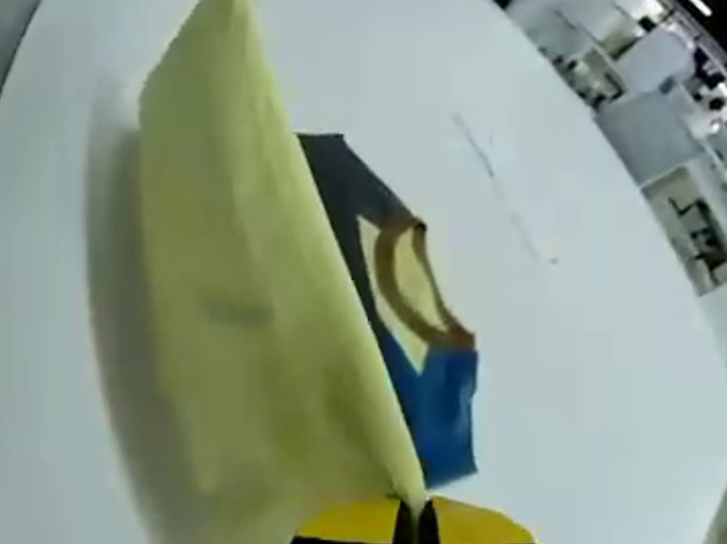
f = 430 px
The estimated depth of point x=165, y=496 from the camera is 203 mm.
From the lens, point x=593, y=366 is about 441 mm away.
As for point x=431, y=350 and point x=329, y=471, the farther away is point x=431, y=350.
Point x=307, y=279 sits 147 mm from the camera.
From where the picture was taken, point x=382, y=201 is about 401 mm away.
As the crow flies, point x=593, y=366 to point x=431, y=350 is 241 mm.
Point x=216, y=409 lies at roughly 178 mm from the camera.
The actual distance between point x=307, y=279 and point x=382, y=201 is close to 265 mm.
